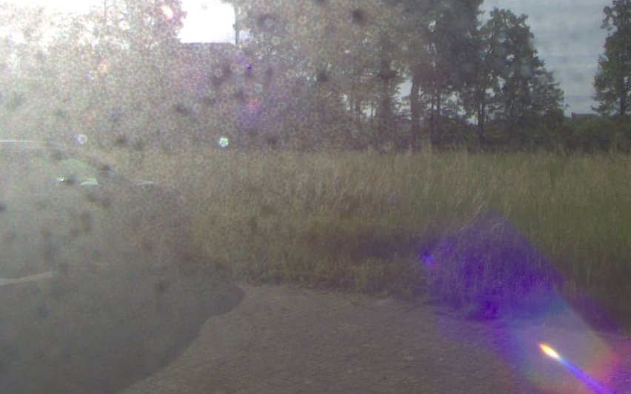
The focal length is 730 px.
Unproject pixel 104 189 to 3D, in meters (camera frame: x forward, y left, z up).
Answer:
(8.10, 2.34, 0.09)

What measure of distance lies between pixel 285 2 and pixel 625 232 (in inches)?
1648

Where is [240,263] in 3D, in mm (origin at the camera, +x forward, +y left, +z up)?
(8856, 908, -758)

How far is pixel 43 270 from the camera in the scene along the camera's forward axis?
297 inches

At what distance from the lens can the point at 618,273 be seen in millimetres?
6892

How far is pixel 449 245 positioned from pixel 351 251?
4.02 ft

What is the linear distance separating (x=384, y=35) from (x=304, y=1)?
713 centimetres

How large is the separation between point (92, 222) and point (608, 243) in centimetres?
527

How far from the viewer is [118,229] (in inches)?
321

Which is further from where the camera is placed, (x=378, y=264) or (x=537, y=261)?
(x=378, y=264)

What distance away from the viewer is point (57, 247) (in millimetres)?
7460

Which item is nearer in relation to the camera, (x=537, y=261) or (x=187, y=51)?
(x=537, y=261)

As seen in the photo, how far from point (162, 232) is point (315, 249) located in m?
1.88

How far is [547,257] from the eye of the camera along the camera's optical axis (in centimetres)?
723

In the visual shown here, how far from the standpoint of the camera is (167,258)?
893 centimetres

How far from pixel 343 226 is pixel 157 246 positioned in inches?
88.5

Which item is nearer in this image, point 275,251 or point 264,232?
point 275,251

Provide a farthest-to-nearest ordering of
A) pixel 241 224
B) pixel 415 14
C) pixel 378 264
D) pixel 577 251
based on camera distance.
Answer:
1. pixel 415 14
2. pixel 241 224
3. pixel 378 264
4. pixel 577 251

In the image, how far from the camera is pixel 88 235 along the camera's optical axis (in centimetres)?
783

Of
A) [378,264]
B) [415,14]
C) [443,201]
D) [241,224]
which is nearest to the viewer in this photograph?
[378,264]

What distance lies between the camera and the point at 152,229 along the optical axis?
8591 millimetres

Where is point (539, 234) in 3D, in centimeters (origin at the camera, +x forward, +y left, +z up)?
(784, -241, -38)

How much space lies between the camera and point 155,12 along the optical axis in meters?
68.4
